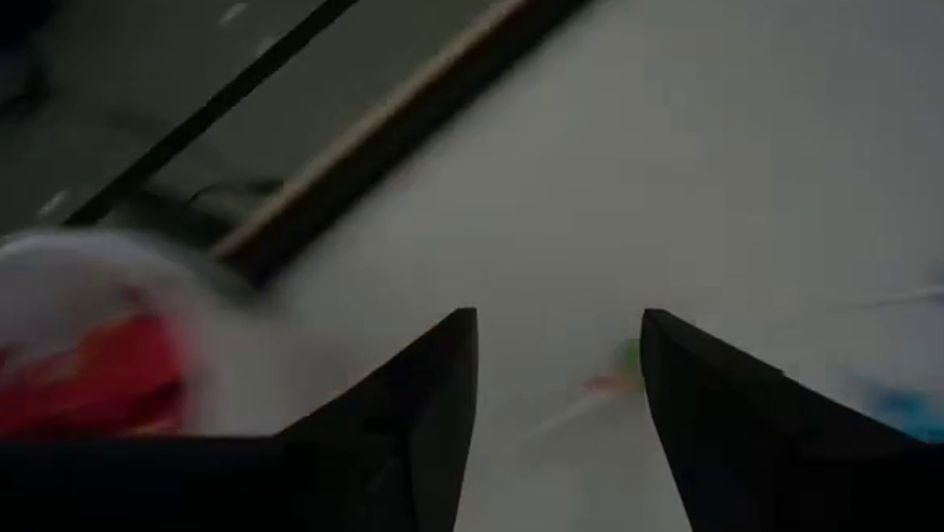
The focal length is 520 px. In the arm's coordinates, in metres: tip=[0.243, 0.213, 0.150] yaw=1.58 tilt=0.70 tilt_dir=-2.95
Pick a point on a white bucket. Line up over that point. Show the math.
White bucket: pixel (71, 352)
Where the gripper would land: (591, 390)
Error right in the picture ≈ -0.188 m
Error up in the picture ≈ 0.010 m
Picture right, in the arm's axes = (cos(yaw), sin(yaw)) = (cos(1.58), sin(1.58)) = (-0.009, 1.000)
Picture up, in the arm's axes = (-sin(yaw), cos(yaw)) = (-1.000, -0.009)
Move = error right × picture right + error up × picture up = -0.188 × (-0.009, 1.000) + 0.010 × (-1.000, -0.009) = (-0.008, -0.188) m
Goal = tip + move = (0.243, 0.213) + (-0.008, -0.188) = (0.235, 0.025) m
Length of the move = √((-0.008)² + (-0.188)²) = 0.188 m
Lined up before moving (within 0.02 m)? 0.188 ≥ 0.02, so no
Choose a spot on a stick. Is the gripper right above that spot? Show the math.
Stick: pixel (621, 373)
Where the gripper would land: (591, 390)
Error right in the picture ≈ 0.014 m
Error up in the picture ≈ 0.008 m
Picture right, in the arm's axes = (cos(yaw), sin(yaw)) = (cos(1.58), sin(1.58)) = (-0.009, 1.000)
Picture up, in the arm's axes = (-sin(yaw), cos(yaw)) = (-1.000, -0.009)
Move = error right × picture right + error up × picture up = 0.014 × (-0.009, 1.000) + 0.008 × (-1.000, -0.009) = (-0.008, 0.014) m
Goal = tip + move = (0.243, 0.213) + (-0.008, 0.014) = (0.235, 0.227) m
Length of the move = √((-0.008)² + 0.014²) = 0.016 m
Lined up (within 0.02 m)? 0.016 < 0.02, so yes
